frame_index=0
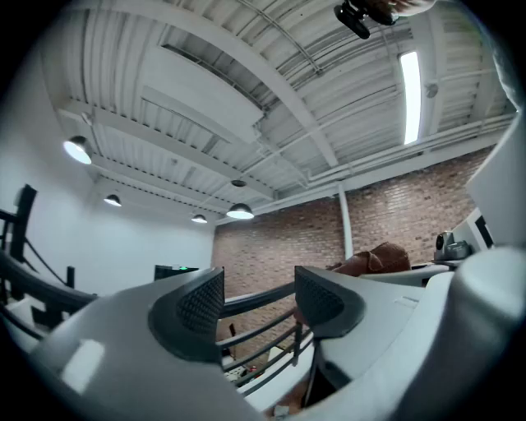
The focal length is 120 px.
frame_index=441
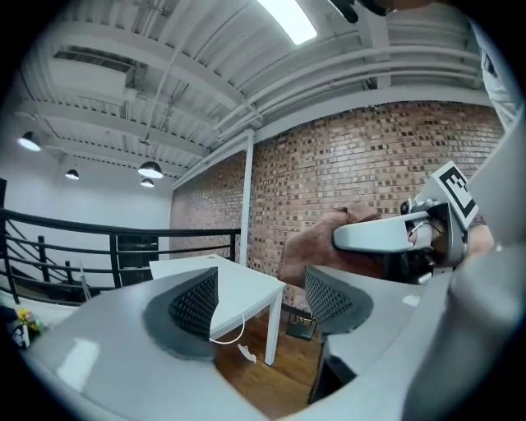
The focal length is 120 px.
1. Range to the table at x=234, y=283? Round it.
Around 0.6 meters.
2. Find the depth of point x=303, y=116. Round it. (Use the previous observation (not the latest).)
Roughly 1.3 meters from the viewpoint.
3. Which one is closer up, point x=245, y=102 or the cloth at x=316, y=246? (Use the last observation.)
The cloth at x=316, y=246 is the nearer one.
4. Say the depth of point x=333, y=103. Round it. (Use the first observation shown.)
Approximately 1.3 meters.
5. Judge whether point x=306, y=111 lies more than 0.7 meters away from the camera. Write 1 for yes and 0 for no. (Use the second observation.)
1
